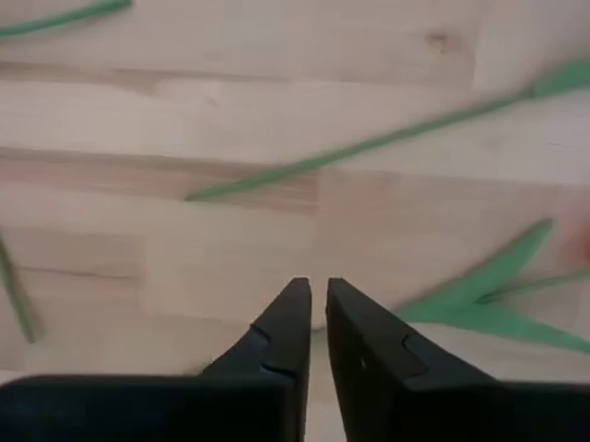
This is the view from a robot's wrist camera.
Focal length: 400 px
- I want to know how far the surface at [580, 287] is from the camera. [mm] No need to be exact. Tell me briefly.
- Roughly 226 mm from the viewpoint.
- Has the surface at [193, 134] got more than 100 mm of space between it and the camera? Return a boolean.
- True
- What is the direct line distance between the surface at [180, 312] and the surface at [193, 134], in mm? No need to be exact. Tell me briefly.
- The distance is about 104 mm.
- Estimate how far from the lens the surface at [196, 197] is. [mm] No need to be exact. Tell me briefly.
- The camera is 222 mm from the surface at [196, 197].
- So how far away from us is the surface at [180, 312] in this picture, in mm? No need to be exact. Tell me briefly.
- Approximately 232 mm.
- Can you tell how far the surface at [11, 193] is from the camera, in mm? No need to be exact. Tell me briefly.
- The camera is 223 mm from the surface at [11, 193].
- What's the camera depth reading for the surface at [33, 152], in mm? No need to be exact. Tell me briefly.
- Around 220 mm.
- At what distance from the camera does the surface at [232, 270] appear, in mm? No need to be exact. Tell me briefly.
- Roughly 228 mm.
